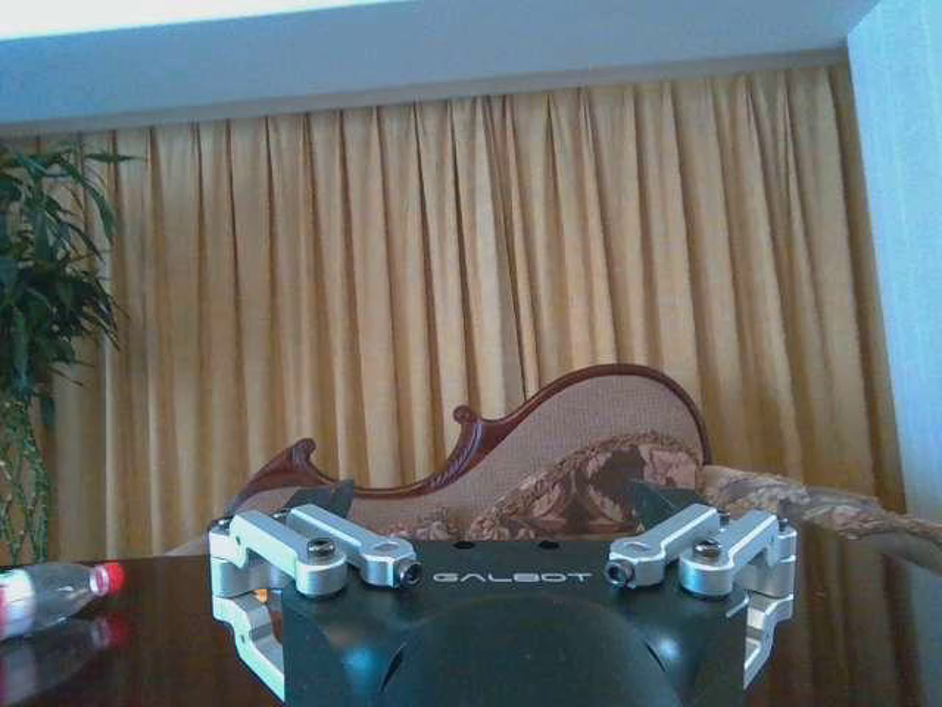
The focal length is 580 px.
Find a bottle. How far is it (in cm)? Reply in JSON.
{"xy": [40, 595], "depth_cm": 55.2}
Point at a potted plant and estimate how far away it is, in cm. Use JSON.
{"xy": [56, 302], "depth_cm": 194.8}
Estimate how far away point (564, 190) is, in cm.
258.2
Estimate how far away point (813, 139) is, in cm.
254.6
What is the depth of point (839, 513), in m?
1.123
